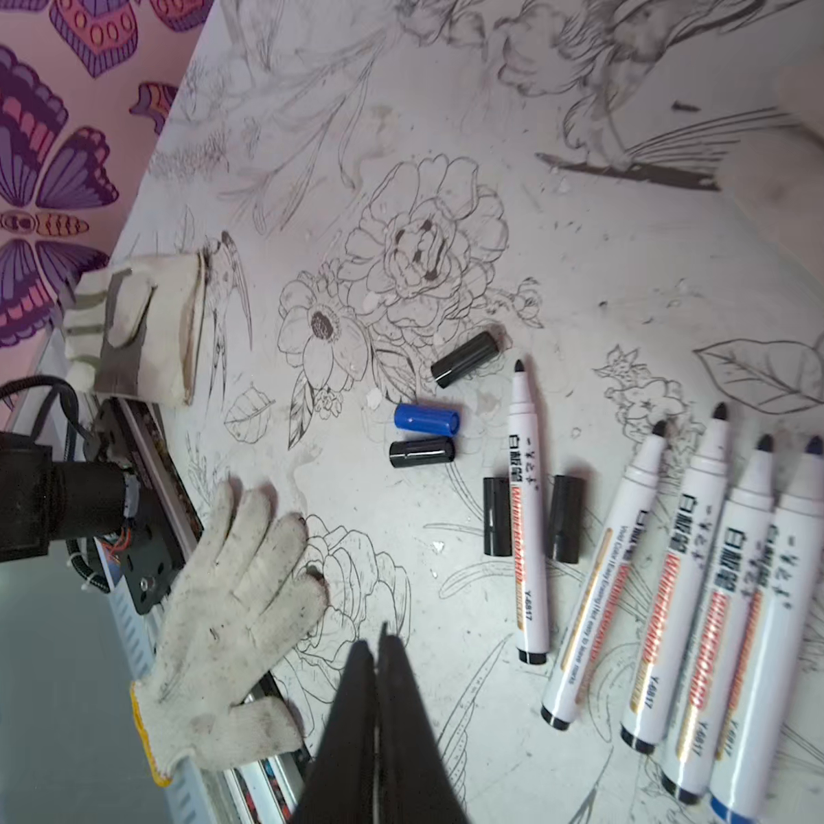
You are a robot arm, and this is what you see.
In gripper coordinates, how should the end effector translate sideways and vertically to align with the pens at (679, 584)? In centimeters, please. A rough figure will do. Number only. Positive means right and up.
[+11, -5]
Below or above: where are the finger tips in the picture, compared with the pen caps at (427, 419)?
Below.
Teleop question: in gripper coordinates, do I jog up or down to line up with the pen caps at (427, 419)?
down
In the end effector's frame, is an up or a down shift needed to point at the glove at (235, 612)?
down
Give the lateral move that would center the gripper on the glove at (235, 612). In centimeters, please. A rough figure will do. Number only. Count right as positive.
-10
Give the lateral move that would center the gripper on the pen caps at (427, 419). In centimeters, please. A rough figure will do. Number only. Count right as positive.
+3
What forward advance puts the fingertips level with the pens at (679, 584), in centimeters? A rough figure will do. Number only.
7
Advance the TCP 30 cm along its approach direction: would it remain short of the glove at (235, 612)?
Nope.
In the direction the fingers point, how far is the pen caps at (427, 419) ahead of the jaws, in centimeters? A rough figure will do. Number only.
15
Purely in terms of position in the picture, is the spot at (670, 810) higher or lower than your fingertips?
Lower.
